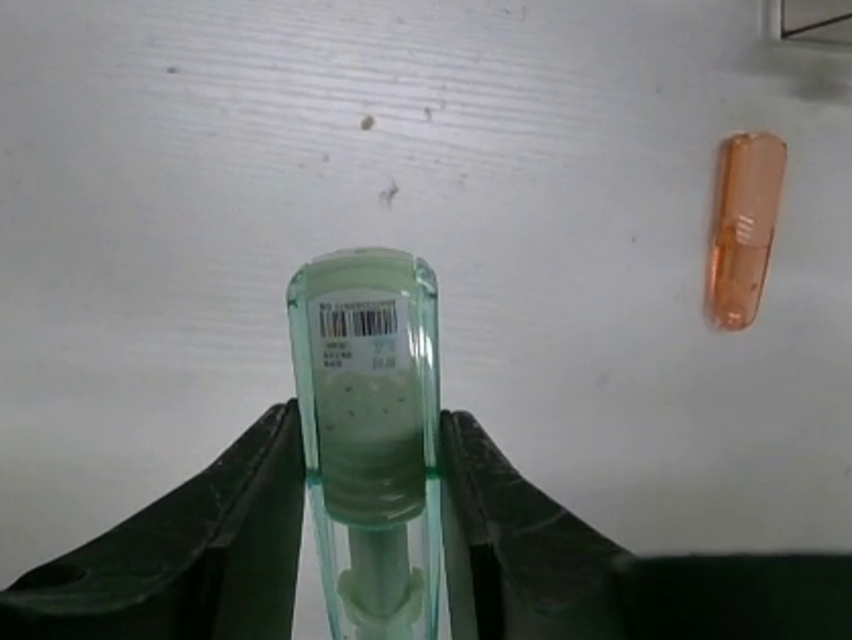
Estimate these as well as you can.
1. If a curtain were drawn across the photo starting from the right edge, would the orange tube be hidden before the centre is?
yes
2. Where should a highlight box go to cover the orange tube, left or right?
right
